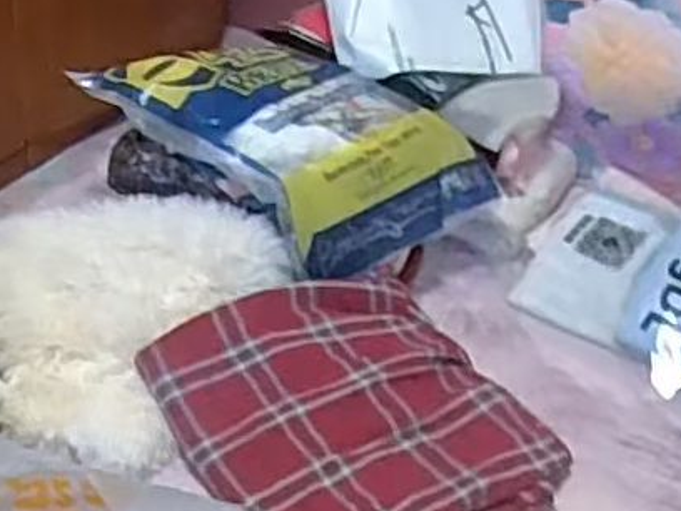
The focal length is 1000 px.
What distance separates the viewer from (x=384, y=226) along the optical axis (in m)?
0.969

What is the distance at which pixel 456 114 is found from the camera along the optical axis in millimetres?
1088

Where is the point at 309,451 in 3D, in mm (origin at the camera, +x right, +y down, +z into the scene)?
(-26, 156, 805)

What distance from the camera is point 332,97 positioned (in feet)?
3.286

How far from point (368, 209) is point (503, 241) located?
0.653 ft

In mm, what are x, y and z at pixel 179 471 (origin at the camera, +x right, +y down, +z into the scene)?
(-133, 177, 820)

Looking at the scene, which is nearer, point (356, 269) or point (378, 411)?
point (378, 411)

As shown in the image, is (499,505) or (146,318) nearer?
(499,505)

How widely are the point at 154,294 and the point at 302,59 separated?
319mm

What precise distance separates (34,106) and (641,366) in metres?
1.264

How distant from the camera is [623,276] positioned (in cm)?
103.0

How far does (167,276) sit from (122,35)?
122.2cm

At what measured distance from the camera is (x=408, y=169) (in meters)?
1.000

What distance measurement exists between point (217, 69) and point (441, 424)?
0.431m

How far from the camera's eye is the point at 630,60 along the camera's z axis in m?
1.166

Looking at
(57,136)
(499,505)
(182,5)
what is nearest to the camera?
(499,505)

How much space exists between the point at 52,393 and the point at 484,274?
47.0cm

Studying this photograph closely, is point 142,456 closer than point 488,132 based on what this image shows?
Yes

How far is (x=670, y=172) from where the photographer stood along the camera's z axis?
47.82 inches

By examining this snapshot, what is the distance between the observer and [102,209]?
3.097 ft

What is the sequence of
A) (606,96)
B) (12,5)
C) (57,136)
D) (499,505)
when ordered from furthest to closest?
(57,136)
(12,5)
(606,96)
(499,505)

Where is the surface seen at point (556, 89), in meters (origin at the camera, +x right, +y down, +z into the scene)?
(0.238, -0.185, 1.143)

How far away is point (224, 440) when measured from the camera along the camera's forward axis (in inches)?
31.80
